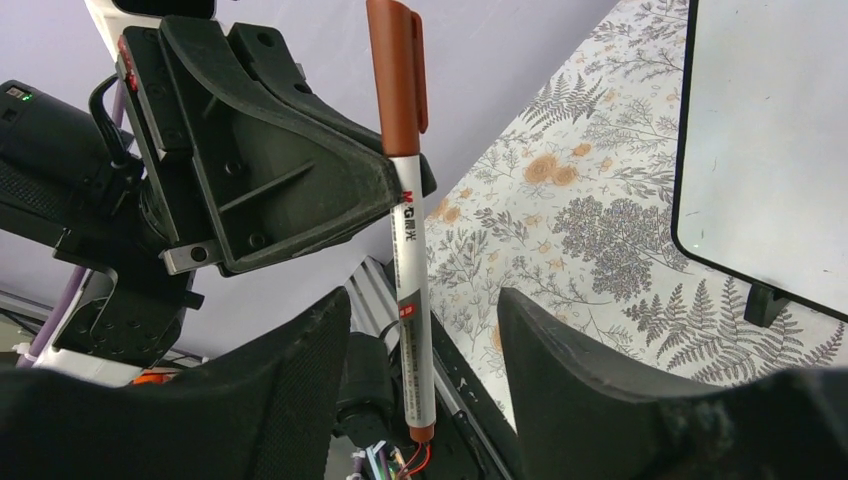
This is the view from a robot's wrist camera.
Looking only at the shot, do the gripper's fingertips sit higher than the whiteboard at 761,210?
Nope.

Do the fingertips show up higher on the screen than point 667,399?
Yep.

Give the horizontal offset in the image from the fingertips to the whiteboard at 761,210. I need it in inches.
8.9 inches to the right.

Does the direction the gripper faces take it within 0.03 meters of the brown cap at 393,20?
Nope.

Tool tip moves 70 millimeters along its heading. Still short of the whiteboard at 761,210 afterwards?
Yep.

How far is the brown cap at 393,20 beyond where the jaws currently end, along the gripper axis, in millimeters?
36 millimeters.

